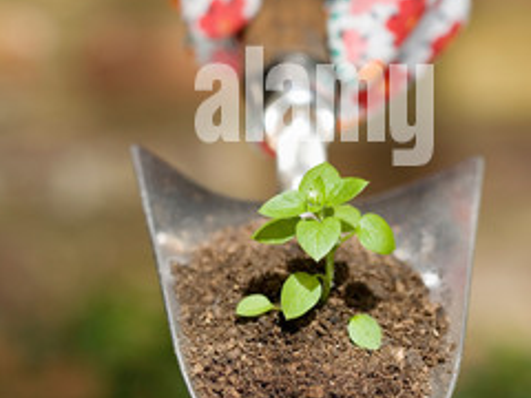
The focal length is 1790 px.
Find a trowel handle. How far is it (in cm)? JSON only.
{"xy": [295, 56], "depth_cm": 46.8}
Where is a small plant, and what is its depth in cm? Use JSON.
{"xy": [319, 244], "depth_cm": 41.4}
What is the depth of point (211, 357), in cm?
41.5
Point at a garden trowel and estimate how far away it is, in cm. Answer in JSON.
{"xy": [297, 151], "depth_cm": 45.0}
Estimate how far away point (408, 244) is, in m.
0.465
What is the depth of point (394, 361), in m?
0.416
